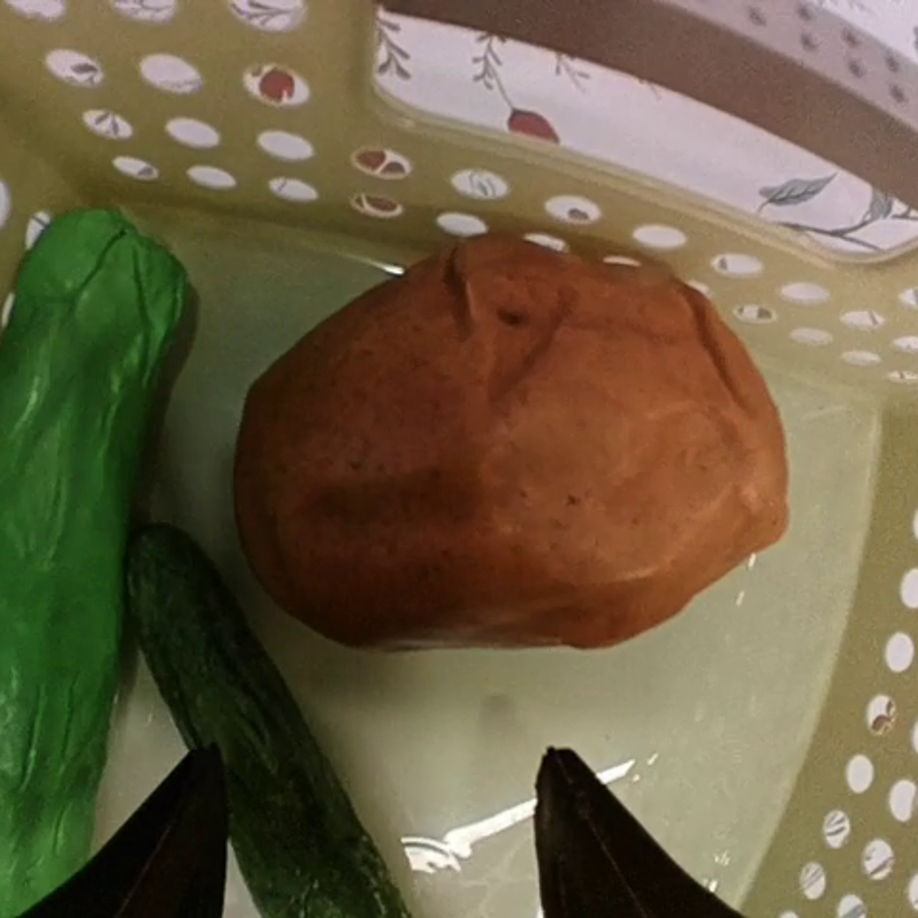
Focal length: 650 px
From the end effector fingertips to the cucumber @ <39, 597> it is 6.3 centimeters.
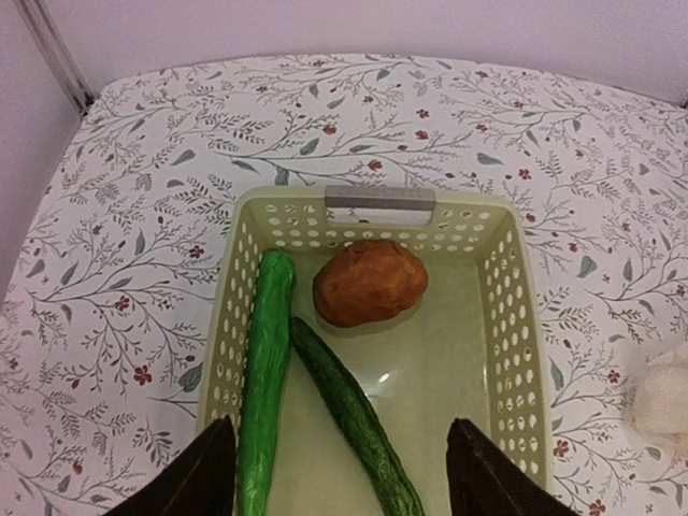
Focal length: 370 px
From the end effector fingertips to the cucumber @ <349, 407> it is 15.2 centimeters.
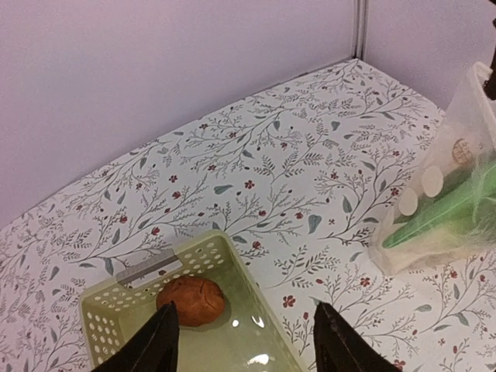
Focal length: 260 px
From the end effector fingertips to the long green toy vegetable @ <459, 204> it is 24.4 centimeters.
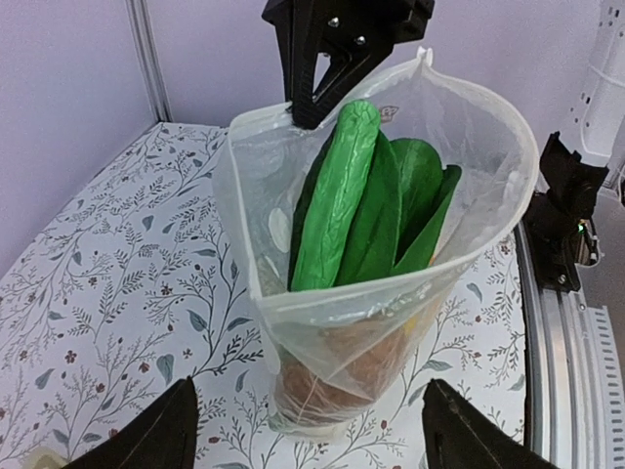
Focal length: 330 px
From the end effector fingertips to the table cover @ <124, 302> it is 33.5 centimeters.
